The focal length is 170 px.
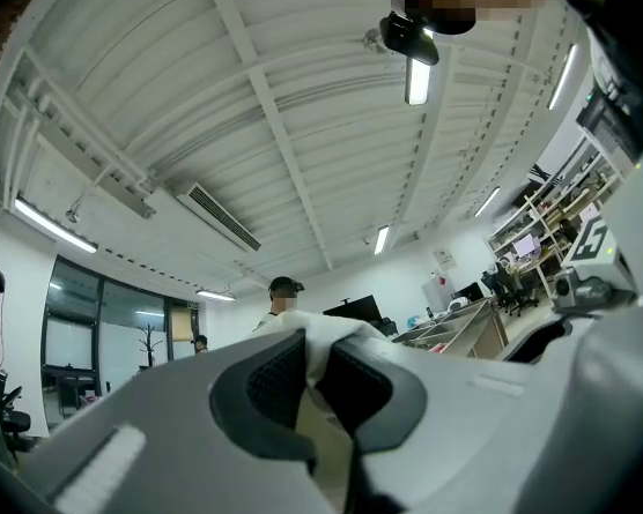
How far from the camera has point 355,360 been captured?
0.073 metres

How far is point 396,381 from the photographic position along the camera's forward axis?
0.055 meters

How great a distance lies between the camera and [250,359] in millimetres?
67

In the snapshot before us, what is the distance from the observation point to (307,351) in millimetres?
94

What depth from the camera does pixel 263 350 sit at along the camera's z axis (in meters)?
0.075

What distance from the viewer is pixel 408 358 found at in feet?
0.215
